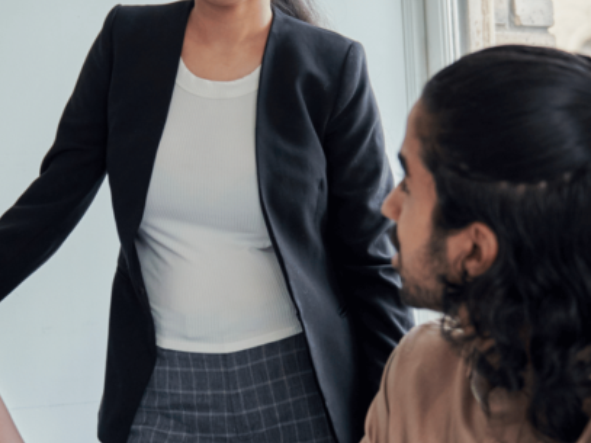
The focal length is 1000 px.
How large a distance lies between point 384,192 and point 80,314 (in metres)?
1.40

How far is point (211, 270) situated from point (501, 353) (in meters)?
0.64

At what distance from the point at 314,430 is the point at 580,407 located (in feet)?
2.07

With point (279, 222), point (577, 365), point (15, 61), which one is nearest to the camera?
point (577, 365)

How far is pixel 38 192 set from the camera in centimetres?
155

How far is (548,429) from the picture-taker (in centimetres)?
90

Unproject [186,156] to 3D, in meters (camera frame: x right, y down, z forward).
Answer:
(-0.17, -0.10, 1.52)

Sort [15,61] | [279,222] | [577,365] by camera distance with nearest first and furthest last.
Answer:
[577,365], [279,222], [15,61]

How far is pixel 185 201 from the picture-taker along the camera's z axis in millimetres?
1514

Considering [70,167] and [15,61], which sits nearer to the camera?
[70,167]

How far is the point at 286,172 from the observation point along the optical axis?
1469 millimetres

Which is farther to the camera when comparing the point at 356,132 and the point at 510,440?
the point at 356,132

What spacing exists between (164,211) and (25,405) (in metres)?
1.30

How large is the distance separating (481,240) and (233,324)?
0.61 m

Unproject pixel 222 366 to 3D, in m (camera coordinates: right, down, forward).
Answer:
(-0.11, 0.21, 1.47)

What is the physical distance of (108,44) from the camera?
1585 millimetres

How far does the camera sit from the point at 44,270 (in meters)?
2.66

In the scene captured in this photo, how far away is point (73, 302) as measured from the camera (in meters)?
2.69

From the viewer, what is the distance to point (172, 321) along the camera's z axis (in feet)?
4.92

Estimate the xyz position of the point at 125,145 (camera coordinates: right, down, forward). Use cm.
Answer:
(-26, -12, 151)

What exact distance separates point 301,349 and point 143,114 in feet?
1.41

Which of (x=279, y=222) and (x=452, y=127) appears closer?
(x=452, y=127)

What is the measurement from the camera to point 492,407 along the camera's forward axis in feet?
3.25
